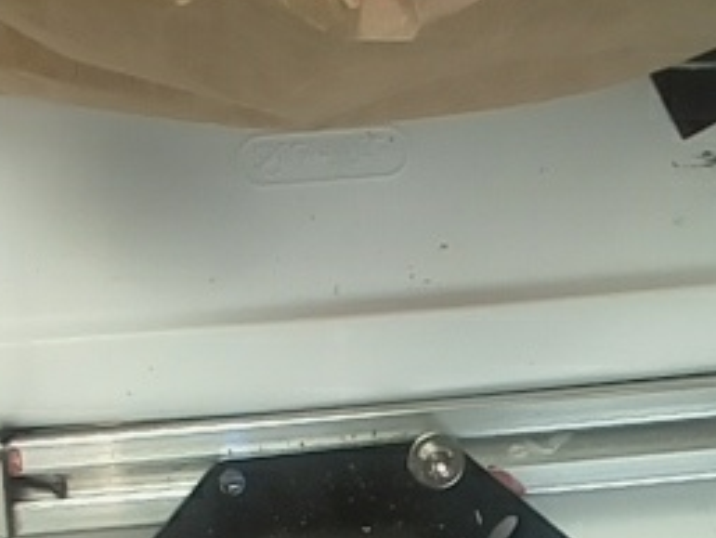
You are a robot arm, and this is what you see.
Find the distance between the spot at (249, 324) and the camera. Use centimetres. 27.3 cm
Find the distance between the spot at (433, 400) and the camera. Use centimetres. 27.8 cm
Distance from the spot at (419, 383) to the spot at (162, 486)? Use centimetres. 8.4 cm
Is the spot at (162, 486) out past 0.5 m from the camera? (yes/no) no
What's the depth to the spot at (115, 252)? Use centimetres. 27.1 cm
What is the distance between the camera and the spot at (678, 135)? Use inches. 11.4 in
